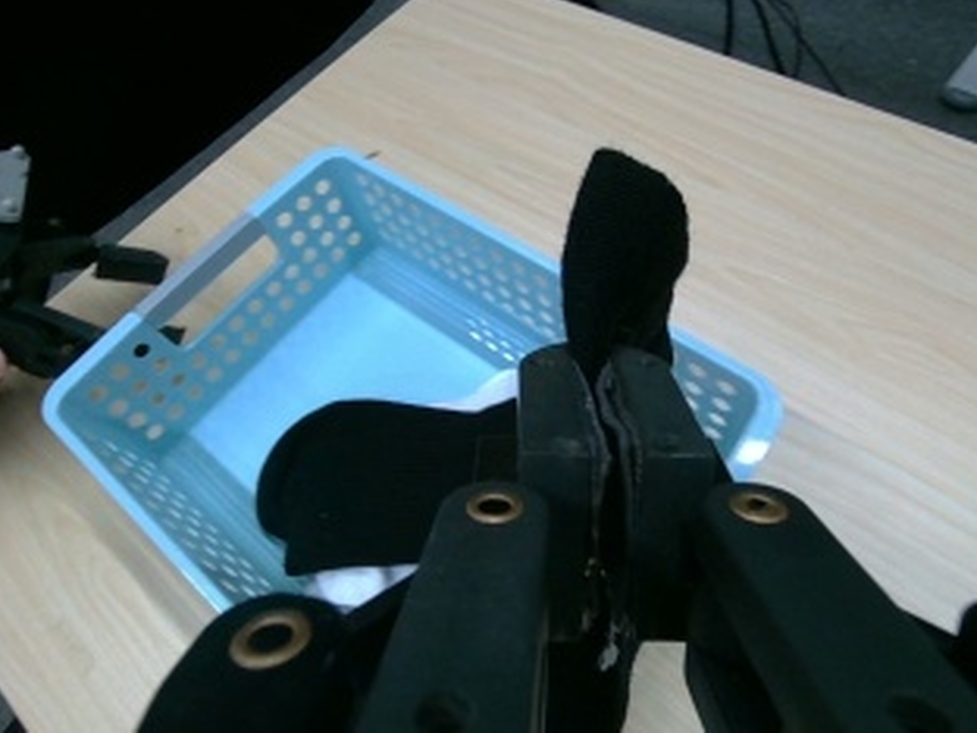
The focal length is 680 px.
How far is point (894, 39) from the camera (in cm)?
136.1
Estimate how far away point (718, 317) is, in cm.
39.7
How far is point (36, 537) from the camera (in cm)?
38.9
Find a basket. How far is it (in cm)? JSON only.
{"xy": [399, 305], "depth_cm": 43.1}
